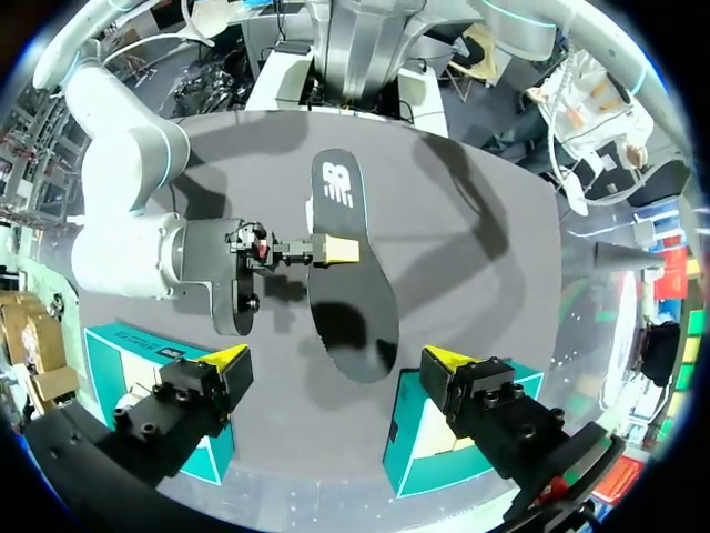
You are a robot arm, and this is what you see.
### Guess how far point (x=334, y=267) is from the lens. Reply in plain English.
Seen from the camera, point (x=334, y=267) lies at a depth of 23.8 cm.

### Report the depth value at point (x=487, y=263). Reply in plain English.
Looking through the camera, point (x=487, y=263) is about 54.0 cm away.

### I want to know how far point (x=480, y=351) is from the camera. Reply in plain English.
Measured from the camera, point (x=480, y=351) is 51.8 cm away.

